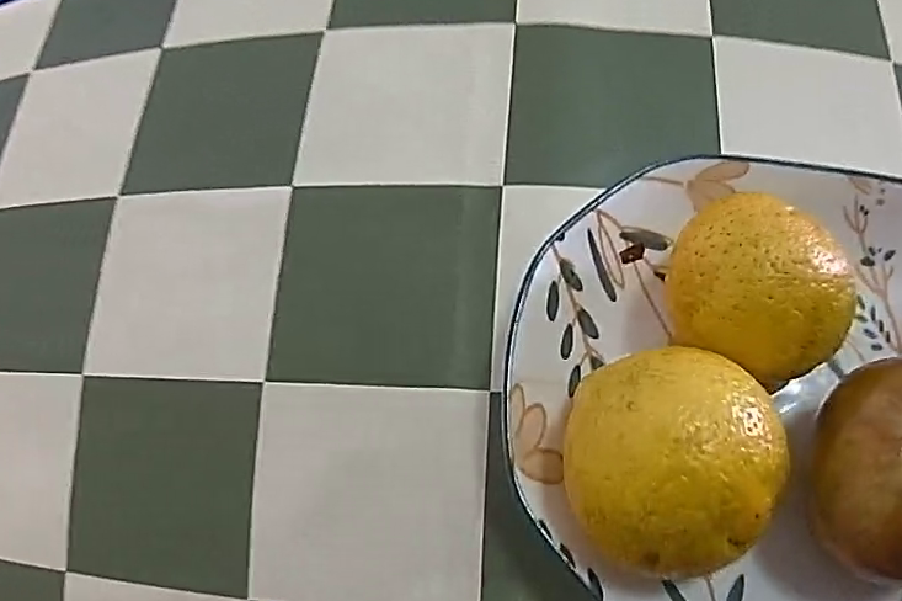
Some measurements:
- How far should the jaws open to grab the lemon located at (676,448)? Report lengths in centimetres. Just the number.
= 5.6
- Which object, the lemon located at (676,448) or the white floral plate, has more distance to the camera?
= white floral plate
